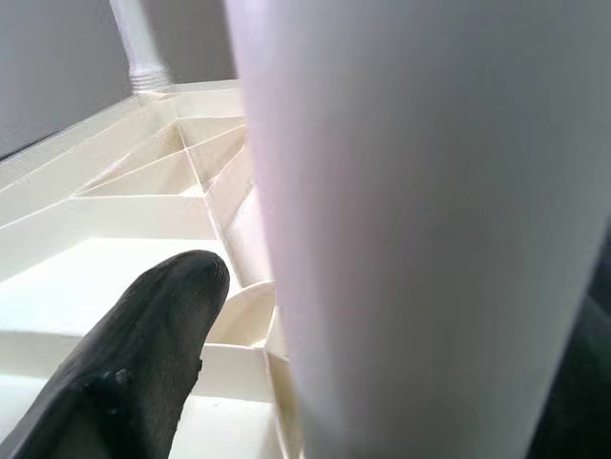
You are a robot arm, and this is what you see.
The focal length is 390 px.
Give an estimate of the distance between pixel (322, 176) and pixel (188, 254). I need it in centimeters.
5 cm or so.
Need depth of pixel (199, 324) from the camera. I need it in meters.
Looks like 0.08 m.
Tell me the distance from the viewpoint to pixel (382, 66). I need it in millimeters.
It's 49 mm away.
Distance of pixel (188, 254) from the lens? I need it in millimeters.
About 92 mm from the camera.
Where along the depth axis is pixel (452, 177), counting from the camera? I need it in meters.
I'd say 0.05 m.
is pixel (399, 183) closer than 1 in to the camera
nope
